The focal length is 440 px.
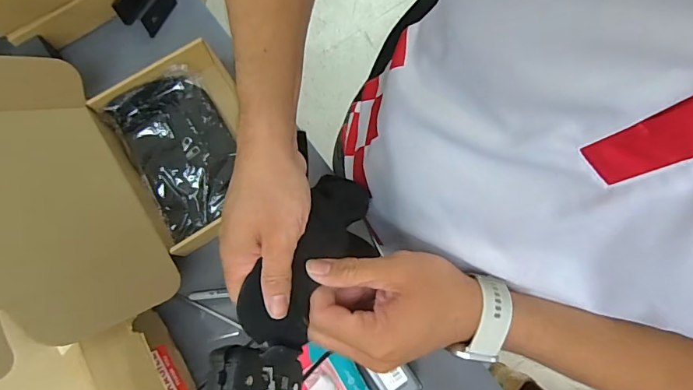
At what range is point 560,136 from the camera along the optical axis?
0.225 meters

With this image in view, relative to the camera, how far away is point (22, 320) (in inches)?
16.87

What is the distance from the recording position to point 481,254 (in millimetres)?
313

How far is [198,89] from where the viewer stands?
2.312ft

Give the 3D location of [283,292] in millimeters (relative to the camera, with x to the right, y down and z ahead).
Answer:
(-47, 72, 321)

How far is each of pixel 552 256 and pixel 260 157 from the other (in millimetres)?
197

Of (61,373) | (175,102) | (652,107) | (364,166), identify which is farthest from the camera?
(175,102)

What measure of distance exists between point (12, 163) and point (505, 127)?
577mm

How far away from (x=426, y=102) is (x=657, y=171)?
0.148 meters

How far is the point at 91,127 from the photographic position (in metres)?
0.620

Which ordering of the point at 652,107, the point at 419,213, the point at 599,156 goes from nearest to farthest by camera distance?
the point at 652,107 < the point at 599,156 < the point at 419,213

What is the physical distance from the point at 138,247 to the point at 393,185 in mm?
386

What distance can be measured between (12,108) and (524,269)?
62.5 cm

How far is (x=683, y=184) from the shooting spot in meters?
0.191

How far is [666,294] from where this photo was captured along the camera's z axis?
8.98 inches

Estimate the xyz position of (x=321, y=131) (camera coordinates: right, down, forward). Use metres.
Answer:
(-0.086, -0.209, 1.433)

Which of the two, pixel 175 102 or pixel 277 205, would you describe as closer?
pixel 277 205

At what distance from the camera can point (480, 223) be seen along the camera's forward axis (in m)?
0.301

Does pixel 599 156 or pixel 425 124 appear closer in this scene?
pixel 599 156

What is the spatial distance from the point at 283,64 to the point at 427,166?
5.09 inches

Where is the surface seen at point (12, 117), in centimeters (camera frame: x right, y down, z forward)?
(-43.2, -10.1, 54.1)

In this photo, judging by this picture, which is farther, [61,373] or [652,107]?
[61,373]

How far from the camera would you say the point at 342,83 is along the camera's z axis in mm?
1545
